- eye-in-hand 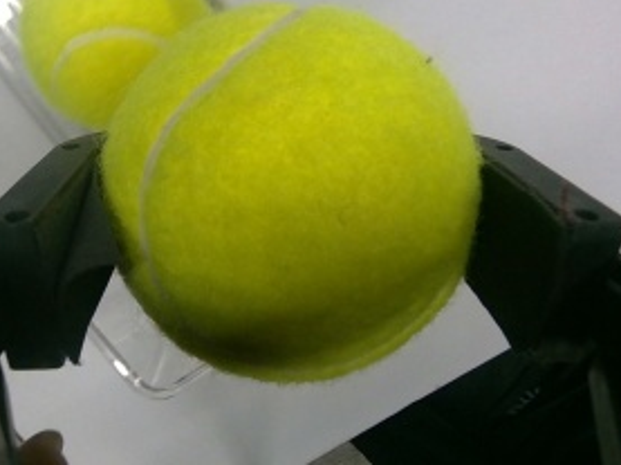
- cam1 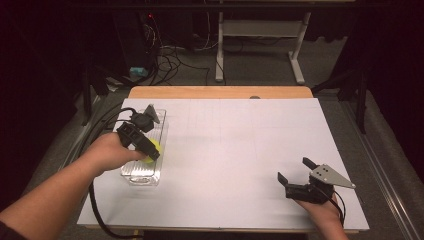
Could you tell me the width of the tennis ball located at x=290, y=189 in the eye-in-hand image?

67mm.

